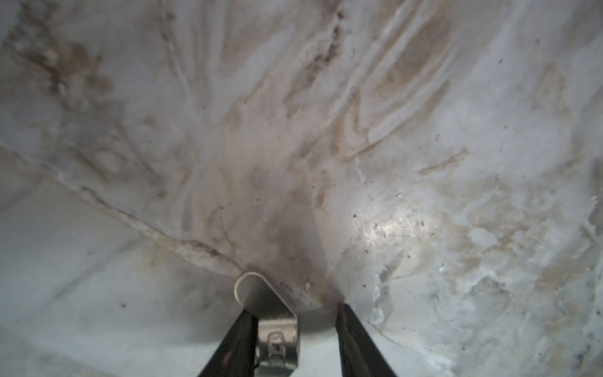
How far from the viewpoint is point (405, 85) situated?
0.235ft

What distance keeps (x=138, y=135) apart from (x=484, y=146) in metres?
0.124

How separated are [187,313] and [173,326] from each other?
0.010m

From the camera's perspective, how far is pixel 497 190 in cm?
8.2

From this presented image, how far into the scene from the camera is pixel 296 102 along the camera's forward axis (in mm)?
72

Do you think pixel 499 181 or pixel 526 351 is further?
pixel 526 351

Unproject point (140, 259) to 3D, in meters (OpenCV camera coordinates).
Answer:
(-0.065, 0.024, 0.088)

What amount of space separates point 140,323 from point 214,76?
0.105m

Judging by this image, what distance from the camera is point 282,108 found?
73 millimetres

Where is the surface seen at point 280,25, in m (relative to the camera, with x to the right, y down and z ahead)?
(-0.005, -0.050, 0.066)

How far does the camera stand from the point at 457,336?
102mm

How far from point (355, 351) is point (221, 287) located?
0.058 m

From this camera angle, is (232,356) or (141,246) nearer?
(232,356)

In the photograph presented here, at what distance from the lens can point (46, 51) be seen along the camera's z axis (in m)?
0.067

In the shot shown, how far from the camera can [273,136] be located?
76 millimetres

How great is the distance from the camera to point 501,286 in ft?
0.311

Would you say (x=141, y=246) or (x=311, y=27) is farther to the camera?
(x=141, y=246)

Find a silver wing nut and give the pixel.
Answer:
(271,323)
